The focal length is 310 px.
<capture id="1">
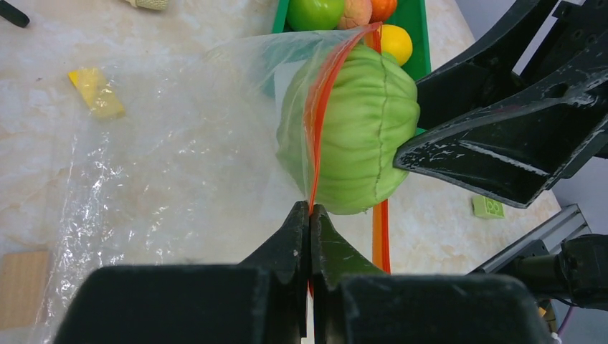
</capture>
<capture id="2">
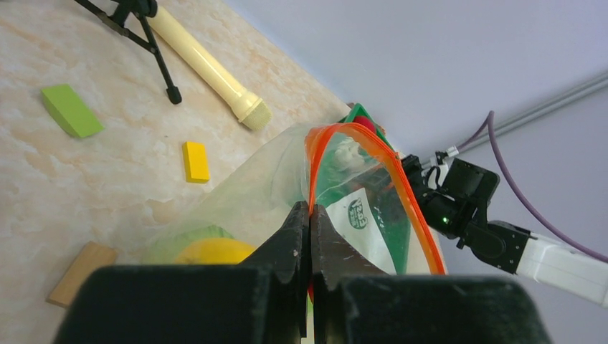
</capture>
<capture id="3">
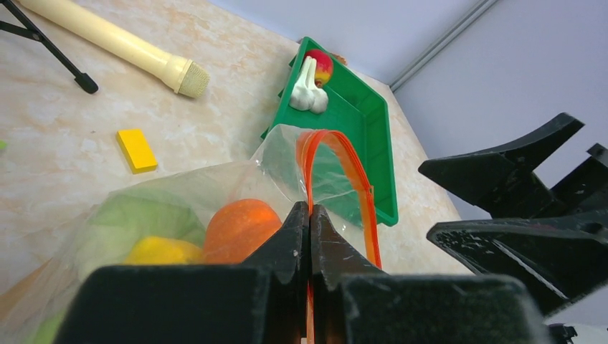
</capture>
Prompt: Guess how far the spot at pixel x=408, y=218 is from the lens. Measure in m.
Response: Estimated at 0.637 meters.

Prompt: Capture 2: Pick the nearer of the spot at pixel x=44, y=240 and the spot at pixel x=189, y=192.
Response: The spot at pixel x=44, y=240 is nearer the lens.

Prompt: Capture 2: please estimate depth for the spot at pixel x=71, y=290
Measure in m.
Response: It's roughly 0.238 meters from the lens.

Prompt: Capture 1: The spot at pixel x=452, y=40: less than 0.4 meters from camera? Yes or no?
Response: no

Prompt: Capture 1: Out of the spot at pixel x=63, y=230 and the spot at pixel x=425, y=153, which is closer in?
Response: The spot at pixel x=425, y=153 is nearer the lens.

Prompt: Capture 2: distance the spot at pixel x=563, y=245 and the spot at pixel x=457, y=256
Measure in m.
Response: Looks like 0.515 meters.

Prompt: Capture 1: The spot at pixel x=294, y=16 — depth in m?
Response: 0.399 meters.

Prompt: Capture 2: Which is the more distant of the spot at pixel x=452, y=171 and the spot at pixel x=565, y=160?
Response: My answer is the spot at pixel x=565, y=160.

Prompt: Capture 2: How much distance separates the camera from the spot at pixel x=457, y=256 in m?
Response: Around 0.885 meters.

